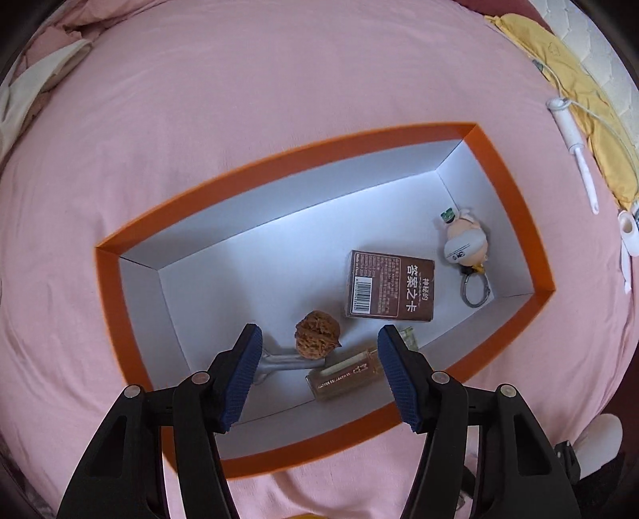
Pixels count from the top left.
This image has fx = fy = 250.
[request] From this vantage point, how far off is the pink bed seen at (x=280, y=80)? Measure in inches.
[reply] 6.9 in
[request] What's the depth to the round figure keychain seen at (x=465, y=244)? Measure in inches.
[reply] 5.4 in
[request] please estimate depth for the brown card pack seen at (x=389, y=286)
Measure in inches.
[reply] 5.4 in
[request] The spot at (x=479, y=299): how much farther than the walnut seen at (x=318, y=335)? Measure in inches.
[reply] 1.2 in
